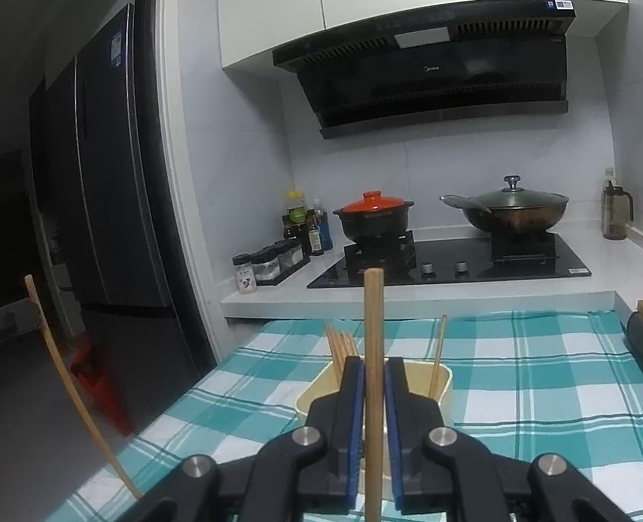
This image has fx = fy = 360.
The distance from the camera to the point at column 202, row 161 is ninety-seven centimetres.
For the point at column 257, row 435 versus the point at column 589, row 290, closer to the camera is the point at column 257, row 435.
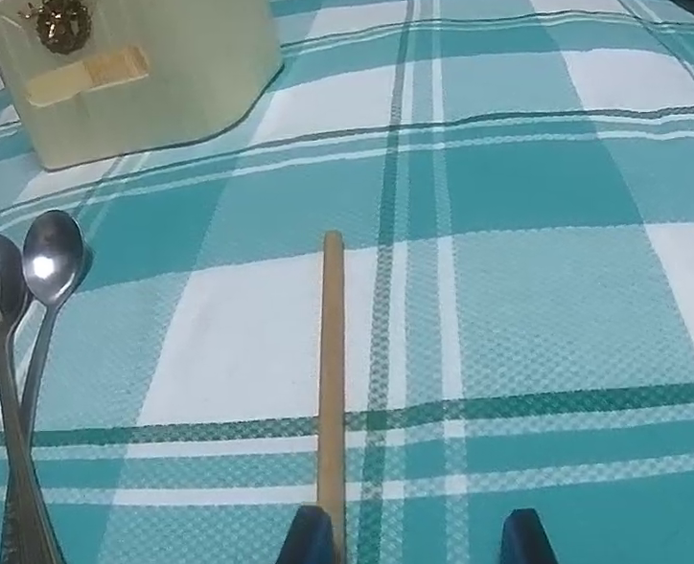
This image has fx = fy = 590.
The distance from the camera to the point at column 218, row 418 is seventeen centimetres.
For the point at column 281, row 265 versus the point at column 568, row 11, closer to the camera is the point at column 281, row 265.
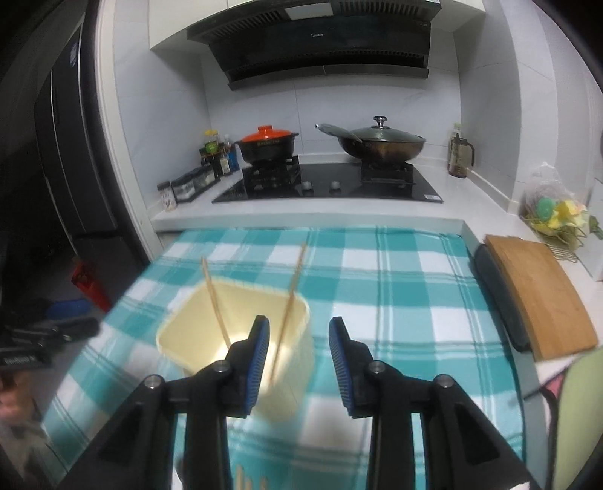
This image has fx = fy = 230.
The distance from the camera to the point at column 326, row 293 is forty-three centimetres.
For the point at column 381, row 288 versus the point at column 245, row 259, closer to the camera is the point at column 381, row 288.
